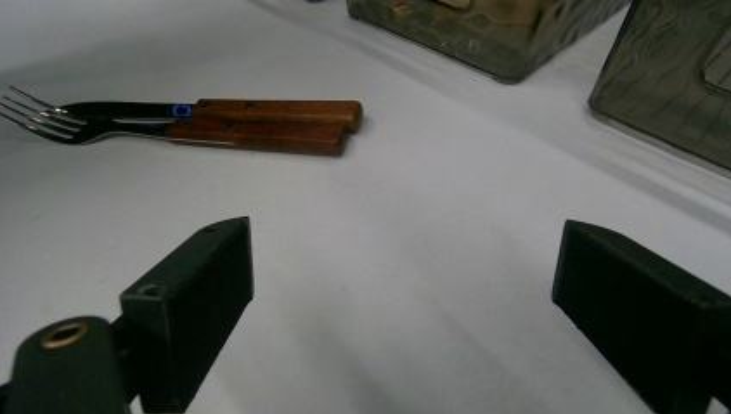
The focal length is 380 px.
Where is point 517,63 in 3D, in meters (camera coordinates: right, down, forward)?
(0.082, -0.078, 0.204)

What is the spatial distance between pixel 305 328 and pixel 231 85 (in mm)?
173

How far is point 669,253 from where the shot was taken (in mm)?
140

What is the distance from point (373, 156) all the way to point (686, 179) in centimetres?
13.7

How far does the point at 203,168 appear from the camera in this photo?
0.193m

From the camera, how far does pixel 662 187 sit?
0.159 m

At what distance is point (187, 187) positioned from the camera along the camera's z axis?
0.609 feet

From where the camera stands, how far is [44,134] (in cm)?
22.2

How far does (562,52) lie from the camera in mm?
228

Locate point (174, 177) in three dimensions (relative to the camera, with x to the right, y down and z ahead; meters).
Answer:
(-0.097, -0.015, 0.191)

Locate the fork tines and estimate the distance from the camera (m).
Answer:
(32, 111), 0.241 m

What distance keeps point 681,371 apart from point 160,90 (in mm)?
282

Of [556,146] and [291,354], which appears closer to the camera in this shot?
[291,354]

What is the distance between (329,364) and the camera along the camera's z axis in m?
0.126

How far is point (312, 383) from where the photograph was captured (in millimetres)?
123

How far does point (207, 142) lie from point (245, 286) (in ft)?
0.459

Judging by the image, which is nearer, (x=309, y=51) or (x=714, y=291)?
(x=714, y=291)

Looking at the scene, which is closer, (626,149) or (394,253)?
(394,253)
